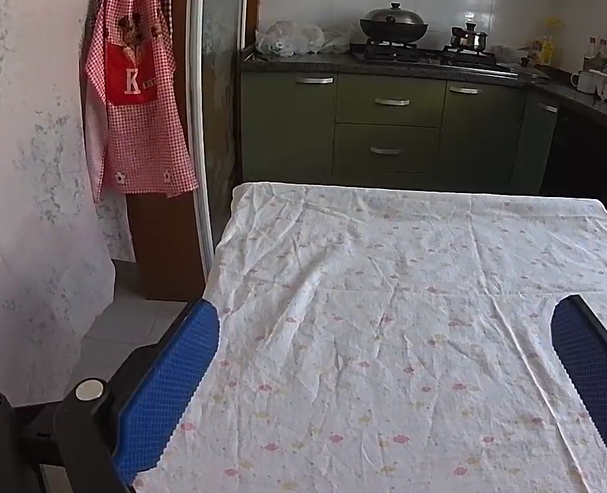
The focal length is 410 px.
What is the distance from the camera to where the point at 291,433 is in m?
0.302

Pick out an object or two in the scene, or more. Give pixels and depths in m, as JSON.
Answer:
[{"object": "table", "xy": [418, 418], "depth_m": 0.307}]

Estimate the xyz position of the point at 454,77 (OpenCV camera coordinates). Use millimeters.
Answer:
(626, -708, 1538)

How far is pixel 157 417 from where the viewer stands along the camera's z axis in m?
0.086

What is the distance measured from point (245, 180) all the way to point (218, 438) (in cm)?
159.3

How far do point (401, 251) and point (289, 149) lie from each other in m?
1.293

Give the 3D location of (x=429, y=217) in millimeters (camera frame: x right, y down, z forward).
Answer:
(186, -42, 588)

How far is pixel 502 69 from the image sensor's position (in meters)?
1.633

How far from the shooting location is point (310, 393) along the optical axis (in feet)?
1.104

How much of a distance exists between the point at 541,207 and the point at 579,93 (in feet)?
4.060

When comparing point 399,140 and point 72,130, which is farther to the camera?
point 399,140

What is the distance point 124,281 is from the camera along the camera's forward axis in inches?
61.90

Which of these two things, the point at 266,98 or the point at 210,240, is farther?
the point at 266,98

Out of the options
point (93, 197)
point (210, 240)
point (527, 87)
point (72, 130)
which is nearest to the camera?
point (72, 130)

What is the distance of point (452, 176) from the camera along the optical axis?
1776 millimetres

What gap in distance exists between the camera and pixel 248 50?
5.360 feet

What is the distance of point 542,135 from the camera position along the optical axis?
4.785 feet

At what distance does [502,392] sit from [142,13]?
1.130m
